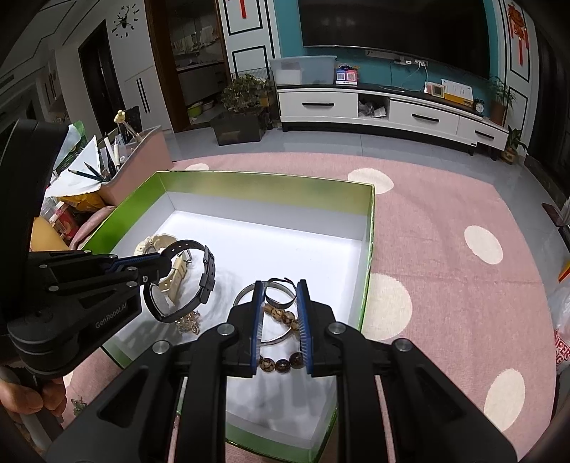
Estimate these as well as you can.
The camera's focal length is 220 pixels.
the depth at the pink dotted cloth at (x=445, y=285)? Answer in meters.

~0.174 meters

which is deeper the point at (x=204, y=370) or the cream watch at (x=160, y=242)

The cream watch at (x=160, y=242)

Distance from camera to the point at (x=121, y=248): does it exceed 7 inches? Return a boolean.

True

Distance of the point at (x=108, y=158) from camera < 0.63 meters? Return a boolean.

True

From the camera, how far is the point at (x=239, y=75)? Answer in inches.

~63.5 inches

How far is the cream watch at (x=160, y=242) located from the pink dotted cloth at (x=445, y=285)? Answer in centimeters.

~31.9 centimeters

